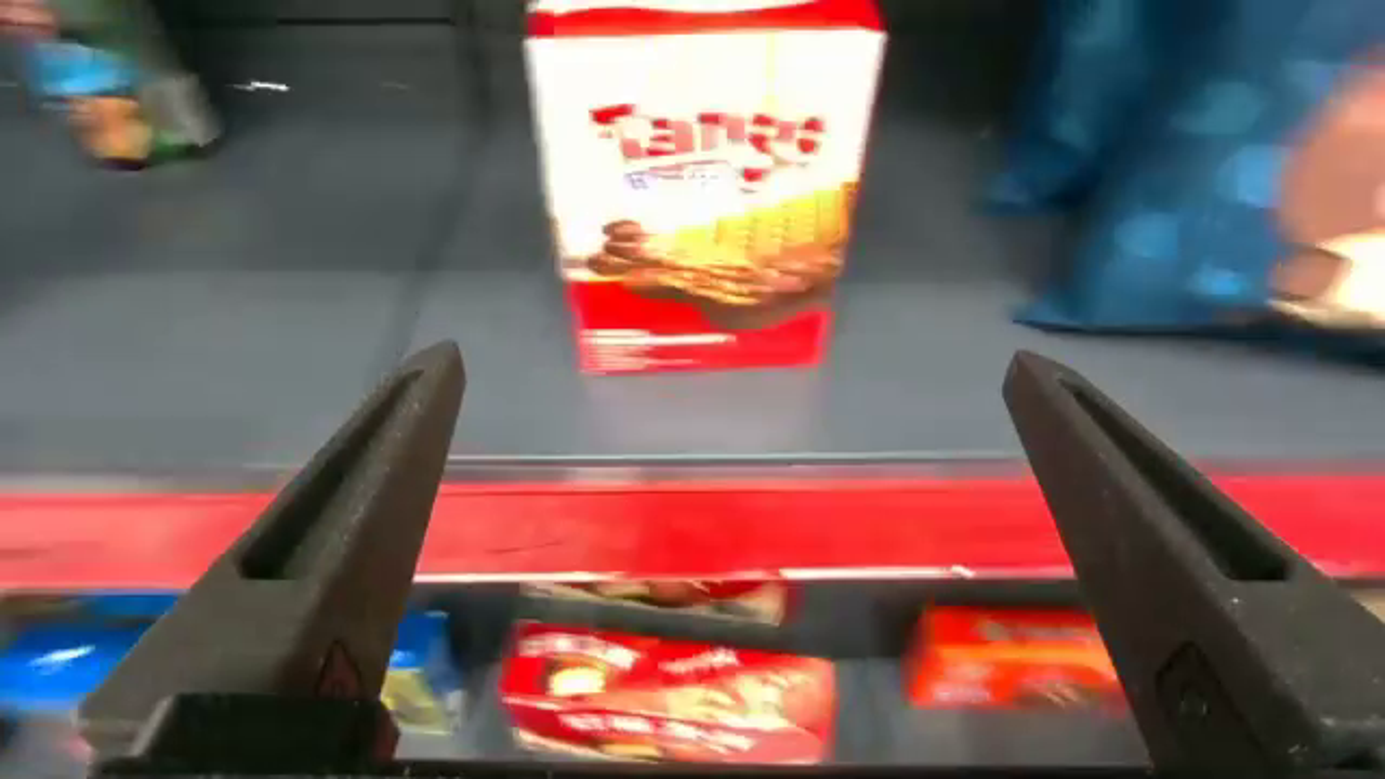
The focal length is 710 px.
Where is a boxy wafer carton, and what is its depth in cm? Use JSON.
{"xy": [704, 96], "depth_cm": 21.6}
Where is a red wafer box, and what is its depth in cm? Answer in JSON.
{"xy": [613, 695], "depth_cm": 49.5}
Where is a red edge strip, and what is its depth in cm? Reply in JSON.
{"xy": [948, 526], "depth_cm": 25.8}
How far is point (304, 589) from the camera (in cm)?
7.2
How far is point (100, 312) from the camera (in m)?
0.316
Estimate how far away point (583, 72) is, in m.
0.208
